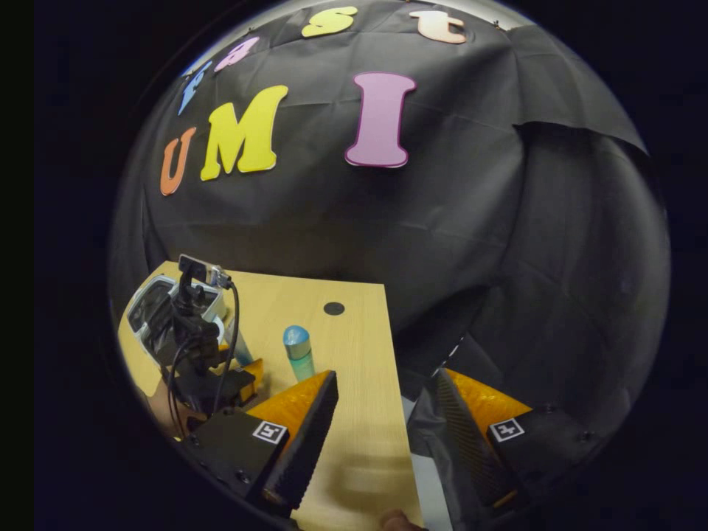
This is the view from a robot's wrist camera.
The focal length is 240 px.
From the look of it, the spot at pixel 415,237 is 0.696 m from the camera.
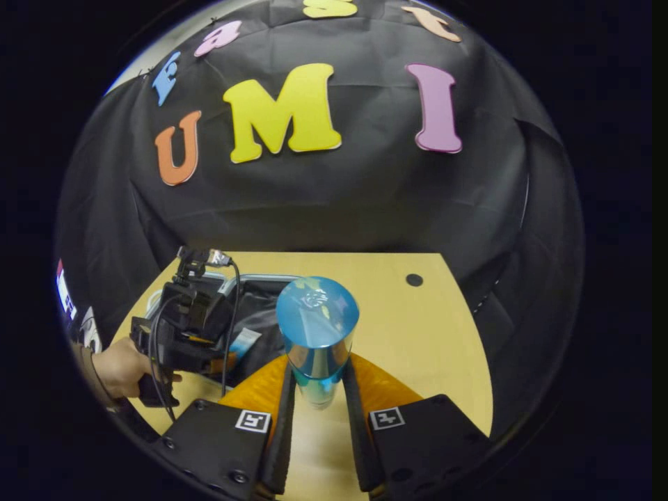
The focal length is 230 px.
From the look of it, the tube located at 245,342 is 0.419 m from the camera.
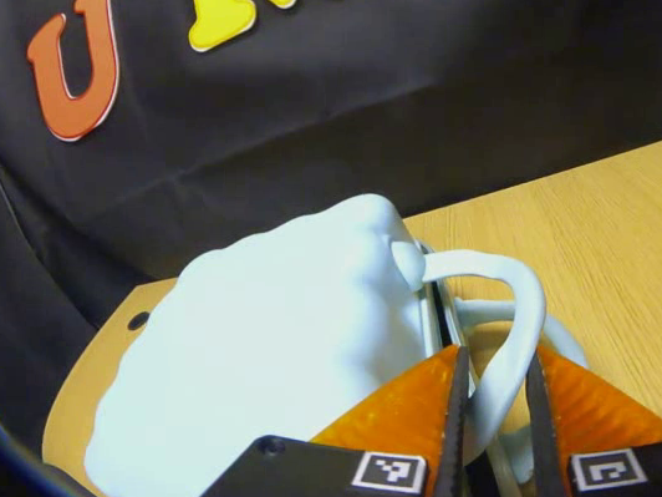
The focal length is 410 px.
From the look of it, the spot at pixel 426,18 is 0.370 m from the camera.
